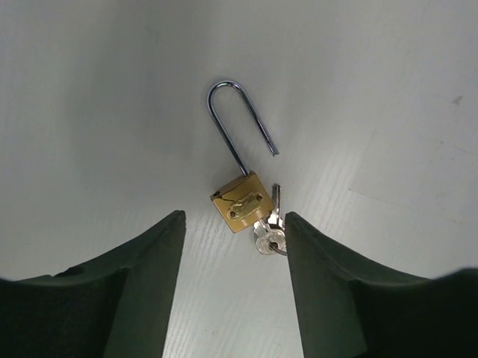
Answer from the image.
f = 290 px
Is the gap between the fingertips and the keyed padlock seen at (243, 201) smaller than 0.04 m?
=> Yep.
